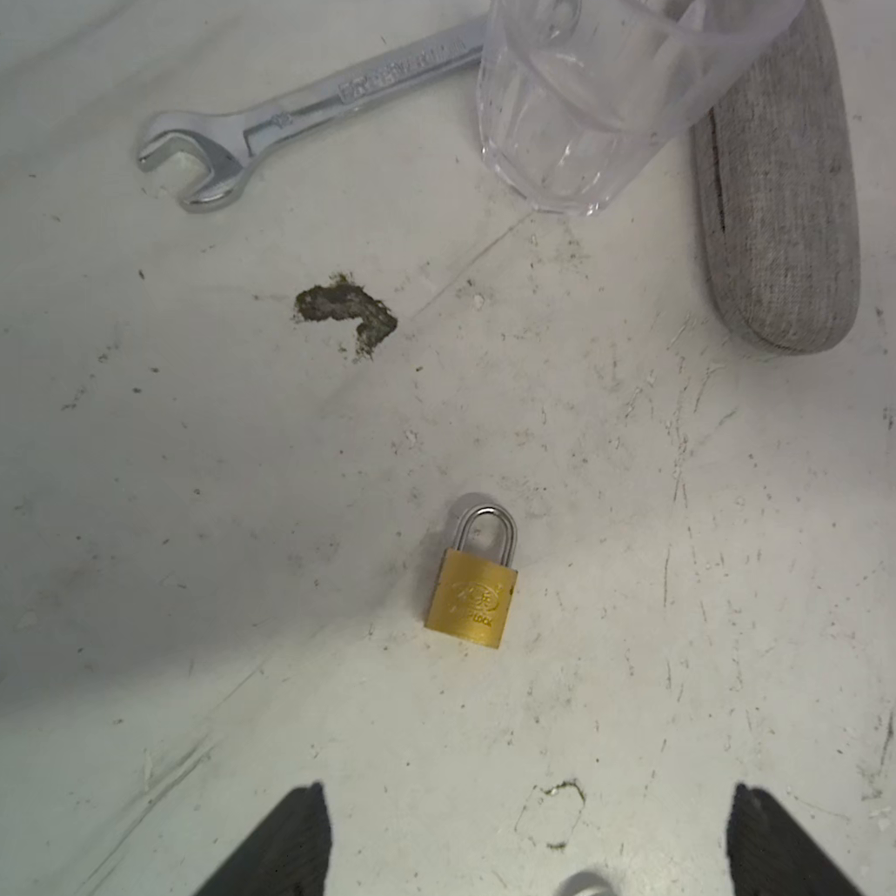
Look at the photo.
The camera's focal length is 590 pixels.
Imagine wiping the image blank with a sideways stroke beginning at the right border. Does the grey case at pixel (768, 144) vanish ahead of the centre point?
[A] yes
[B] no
A
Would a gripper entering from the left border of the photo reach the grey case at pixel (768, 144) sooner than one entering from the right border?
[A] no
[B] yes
A
